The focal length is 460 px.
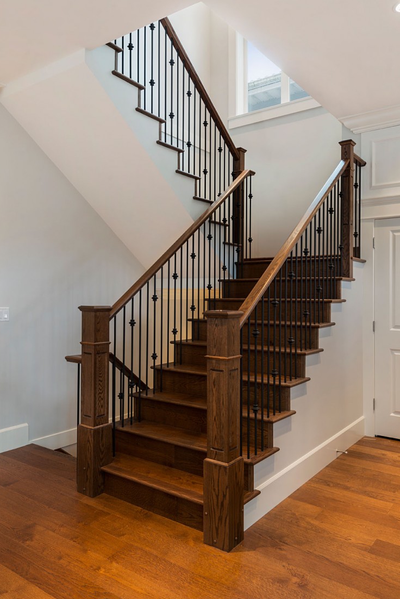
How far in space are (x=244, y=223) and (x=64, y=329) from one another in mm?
2016

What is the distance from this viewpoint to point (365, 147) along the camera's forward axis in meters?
3.88

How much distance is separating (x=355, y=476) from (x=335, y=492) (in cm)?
31

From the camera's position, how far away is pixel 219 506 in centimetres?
210

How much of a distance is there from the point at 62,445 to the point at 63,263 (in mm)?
1518

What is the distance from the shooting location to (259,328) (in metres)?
3.46

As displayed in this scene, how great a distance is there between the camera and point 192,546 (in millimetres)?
2123

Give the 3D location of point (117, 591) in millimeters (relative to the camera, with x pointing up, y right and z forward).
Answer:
(-1171, -331, 1789)

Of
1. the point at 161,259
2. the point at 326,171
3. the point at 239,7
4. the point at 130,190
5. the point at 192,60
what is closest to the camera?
the point at 239,7

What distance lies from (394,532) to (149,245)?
2.98 meters

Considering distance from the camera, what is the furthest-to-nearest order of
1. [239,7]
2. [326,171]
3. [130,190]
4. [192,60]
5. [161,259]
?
[192,60] > [326,171] > [130,190] > [161,259] > [239,7]

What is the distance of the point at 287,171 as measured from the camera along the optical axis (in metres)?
4.81

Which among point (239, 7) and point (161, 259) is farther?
point (161, 259)

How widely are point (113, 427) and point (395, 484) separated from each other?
183 centimetres

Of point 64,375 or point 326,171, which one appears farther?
point 326,171

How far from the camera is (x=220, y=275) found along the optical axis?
4.32 metres

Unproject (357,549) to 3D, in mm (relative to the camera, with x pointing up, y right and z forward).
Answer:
(-1188, 751, 2118)

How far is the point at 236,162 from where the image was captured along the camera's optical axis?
4296 millimetres

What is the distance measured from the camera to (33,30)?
8.77 feet

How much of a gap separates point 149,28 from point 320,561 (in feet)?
16.1

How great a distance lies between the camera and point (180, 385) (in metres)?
3.23

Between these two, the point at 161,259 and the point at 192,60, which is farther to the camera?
the point at 192,60

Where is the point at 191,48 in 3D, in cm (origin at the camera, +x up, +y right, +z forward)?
(290, -10, 540)
